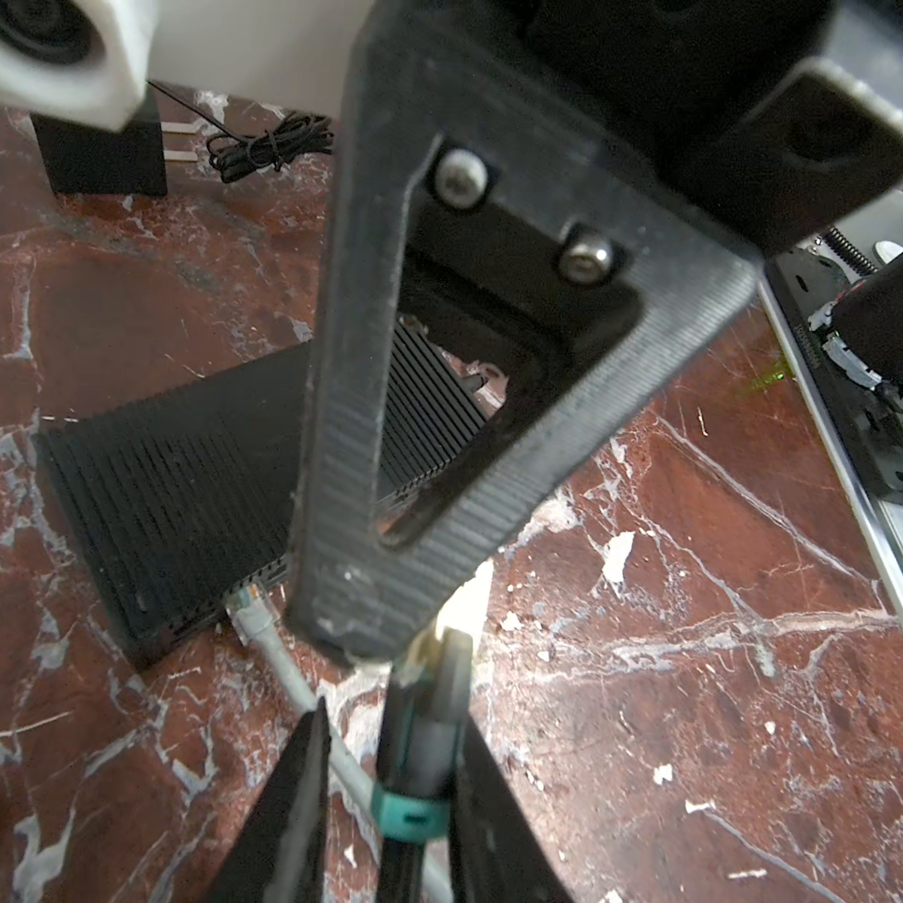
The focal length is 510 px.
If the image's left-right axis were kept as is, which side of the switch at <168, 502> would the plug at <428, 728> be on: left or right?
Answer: right
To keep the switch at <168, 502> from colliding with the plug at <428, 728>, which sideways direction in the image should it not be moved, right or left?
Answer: right
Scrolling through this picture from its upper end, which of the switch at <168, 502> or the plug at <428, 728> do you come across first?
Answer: the switch
